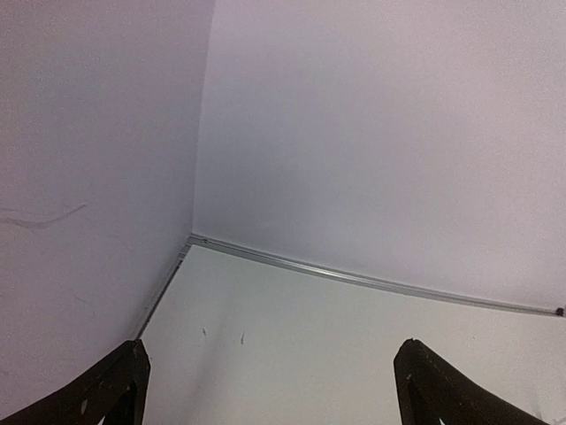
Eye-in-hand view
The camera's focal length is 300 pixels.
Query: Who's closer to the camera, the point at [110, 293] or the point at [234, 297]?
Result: The point at [110, 293]
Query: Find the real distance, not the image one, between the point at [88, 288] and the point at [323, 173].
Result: 42.8 cm
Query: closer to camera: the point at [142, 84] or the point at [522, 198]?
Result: The point at [142, 84]
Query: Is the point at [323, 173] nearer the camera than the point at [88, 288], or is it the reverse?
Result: The point at [88, 288]
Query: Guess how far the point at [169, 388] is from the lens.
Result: 35.1 cm
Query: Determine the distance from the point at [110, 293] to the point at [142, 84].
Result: 26.5 cm
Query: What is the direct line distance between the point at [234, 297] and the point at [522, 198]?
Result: 63.0 cm
